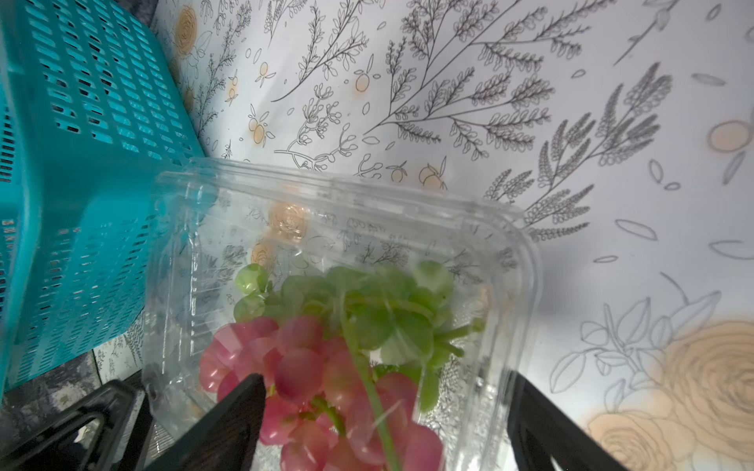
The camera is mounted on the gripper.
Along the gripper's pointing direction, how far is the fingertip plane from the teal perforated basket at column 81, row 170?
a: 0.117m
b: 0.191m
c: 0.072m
c: 0.072m
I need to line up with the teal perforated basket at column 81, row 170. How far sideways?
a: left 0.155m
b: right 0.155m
a: left 0.155m
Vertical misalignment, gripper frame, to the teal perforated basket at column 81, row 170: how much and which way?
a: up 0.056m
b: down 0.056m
a: up 0.056m
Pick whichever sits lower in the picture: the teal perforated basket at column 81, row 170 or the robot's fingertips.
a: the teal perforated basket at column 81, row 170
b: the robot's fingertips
b: the robot's fingertips
